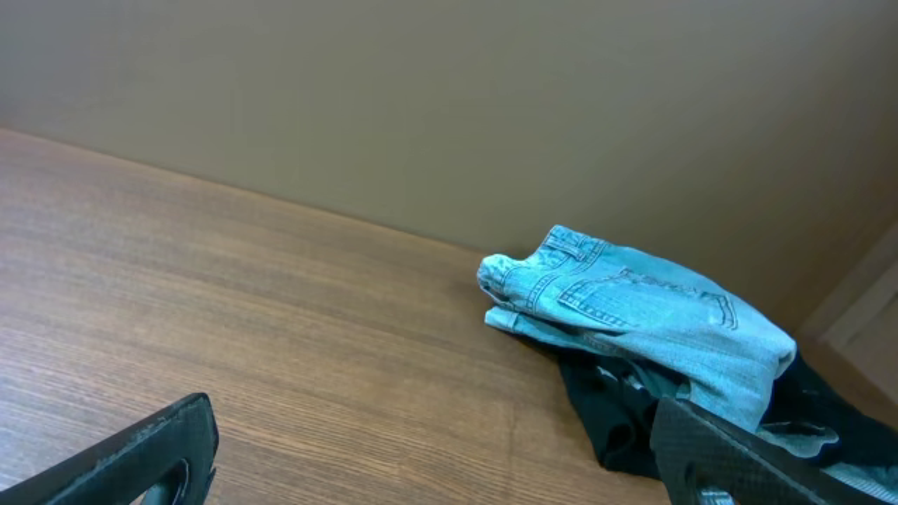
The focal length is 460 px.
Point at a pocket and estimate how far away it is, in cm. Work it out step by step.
Location: (632, 300)
Endpoints: (559, 299), (728, 299)
Span in the image = 728 − 559 = 169 px
True span ≈ 16.1 cm
Distance = focal length × true span / span in the image = 460 × 16.1 / 169 = 43.8 cm
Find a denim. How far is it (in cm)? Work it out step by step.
Location: (594, 296)
Endpoints: (490, 256), (780, 374)
Span in the image = √((780 − 490)² + (374 − 256)²) = 313 px
True span ≈ 26.4 cm
Distance = focal length × true span / span in the image = 460 × 26.4 / 313 = 38.8 cm
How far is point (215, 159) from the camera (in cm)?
61.4
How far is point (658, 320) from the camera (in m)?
0.38
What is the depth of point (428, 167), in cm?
58.7
